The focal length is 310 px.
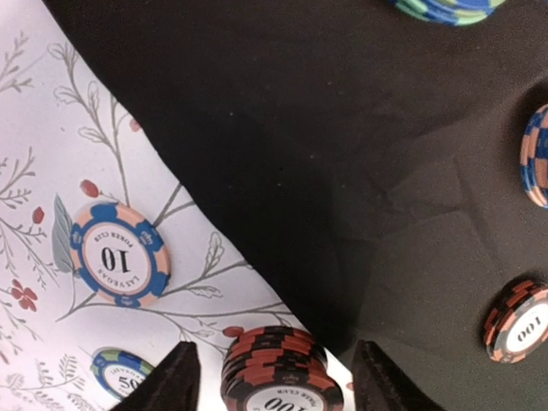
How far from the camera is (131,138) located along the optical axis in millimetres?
85

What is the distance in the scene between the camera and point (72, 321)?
109mm

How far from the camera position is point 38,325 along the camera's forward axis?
0.370 ft

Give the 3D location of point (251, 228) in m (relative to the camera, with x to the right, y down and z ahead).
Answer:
(-0.007, 0.007, 0.089)

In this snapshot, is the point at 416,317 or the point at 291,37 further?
the point at 416,317

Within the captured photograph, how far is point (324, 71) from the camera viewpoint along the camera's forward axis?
76mm

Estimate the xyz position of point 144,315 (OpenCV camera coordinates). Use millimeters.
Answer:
(-49, 42, 105)

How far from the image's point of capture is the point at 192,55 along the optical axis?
7.6cm

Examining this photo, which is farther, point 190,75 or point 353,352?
point 353,352

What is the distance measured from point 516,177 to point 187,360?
0.409 ft

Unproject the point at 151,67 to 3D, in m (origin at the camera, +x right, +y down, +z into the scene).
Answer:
(-0.035, -0.039, 0.076)

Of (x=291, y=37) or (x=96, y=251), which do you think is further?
(x=96, y=251)

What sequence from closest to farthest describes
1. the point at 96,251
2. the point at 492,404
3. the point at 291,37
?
the point at 291,37
the point at 96,251
the point at 492,404

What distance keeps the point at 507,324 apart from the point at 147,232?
0.139 metres

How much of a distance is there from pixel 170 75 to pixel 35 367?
0.583 feet

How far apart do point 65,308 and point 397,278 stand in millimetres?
134

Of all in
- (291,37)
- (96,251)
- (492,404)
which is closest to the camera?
(291,37)

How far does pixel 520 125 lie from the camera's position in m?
0.078

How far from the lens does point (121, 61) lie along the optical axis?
75mm

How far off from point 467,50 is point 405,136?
0.035 meters

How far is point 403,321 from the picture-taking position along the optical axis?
0.328 feet

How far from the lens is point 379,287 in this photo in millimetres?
96
